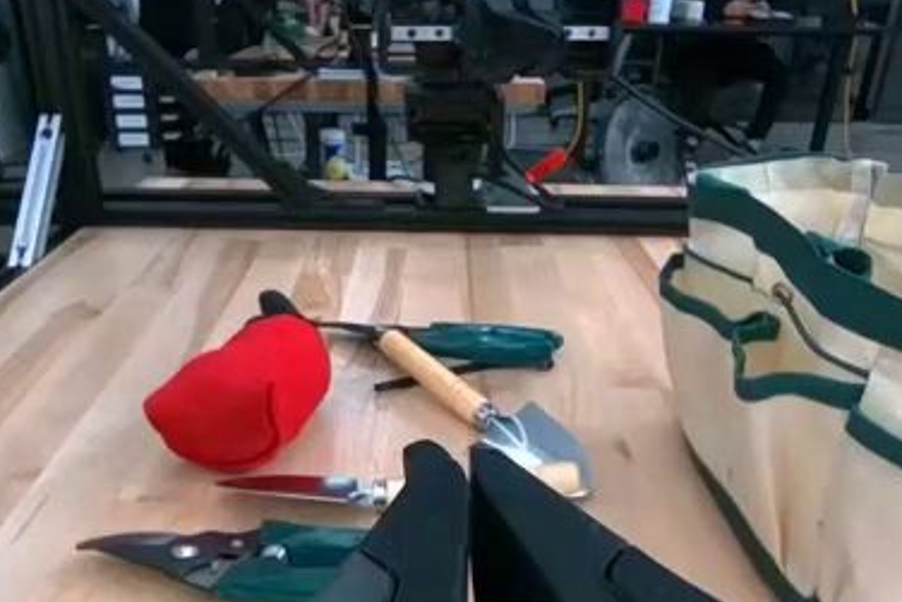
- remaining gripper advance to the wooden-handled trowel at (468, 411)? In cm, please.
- Roughly 30.4 cm.
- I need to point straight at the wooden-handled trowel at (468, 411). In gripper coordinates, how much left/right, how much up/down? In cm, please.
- Right 2.3 cm, down 12.7 cm.
